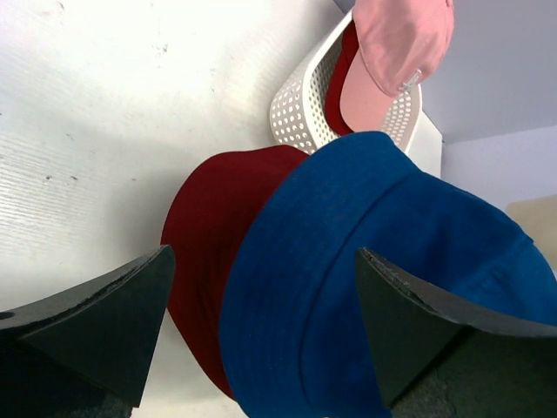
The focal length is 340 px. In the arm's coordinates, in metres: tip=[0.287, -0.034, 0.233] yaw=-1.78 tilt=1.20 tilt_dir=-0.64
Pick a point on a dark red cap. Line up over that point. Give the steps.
Dark red cap: pixel (204, 245)
Going straight down, the gripper lands at: (94, 252)
Gap right in the picture ≈ 0.032 m
Gap up in the picture ≈ 0.006 m
Picture right, in the arm's axes = (cos(yaw), sin(yaw)) = (cos(-1.78), sin(-1.78)) = (-0.208, -0.978)
Picture up, in the arm's axes = (-sin(yaw), cos(yaw)) = (0.978, -0.208)
Move = gap right × picture right + gap up × picture up = 0.032 × (-0.208, -0.978) + 0.006 × (0.978, -0.208) = (-0.001, -0.033) m
Target = tip + move = (0.287, -0.034) + (-0.001, -0.033) = (0.286, -0.067) m
Distance to move = √((-0.001)² + (-0.033)²) = 0.033 m
Already lined up (within 0.02 m)? 0.033 ≥ 0.02, so no
